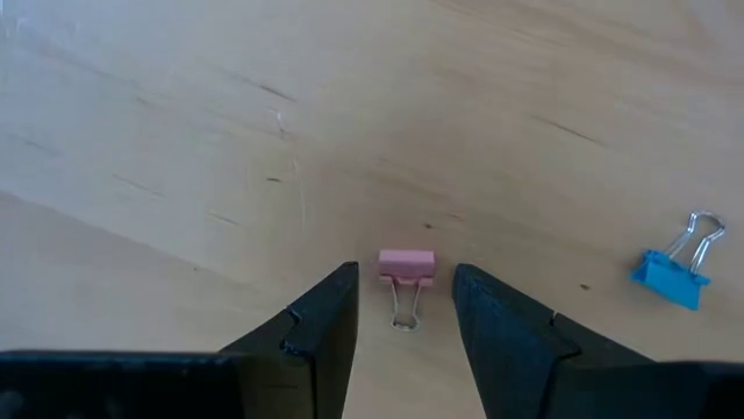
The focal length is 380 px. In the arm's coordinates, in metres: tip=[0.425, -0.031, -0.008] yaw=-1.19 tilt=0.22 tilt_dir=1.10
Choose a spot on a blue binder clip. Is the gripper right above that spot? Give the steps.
Blue binder clip: at (675, 279)
Going straight down, the gripper lands at: (410, 279)
Offset right in the picture ≈ 0.067 m
Offset up in the picture ≈ 0.004 m
Picture right, in the arm's axes = (cos(yaw), sin(yaw)) = (cos(-1.19), sin(-1.19)) = (0.372, -0.928)
Picture up, in the arm's axes = (-sin(yaw), cos(yaw)) = (0.928, 0.372)
Move = offset right * picture right + offset up * picture up = 0.067 * (0.372, -0.928) + 0.004 * (0.928, 0.372) = (0.029, -0.061) m
New position = tip + move = (0.425, -0.031) + (0.029, -0.061) = (0.454, -0.092) m
Length of the move = sqrt(0.029^2 + (-0.061)^2) = 0.068 m
Lined up (within 0.02 m)? 0.068 >= 0.02, so no
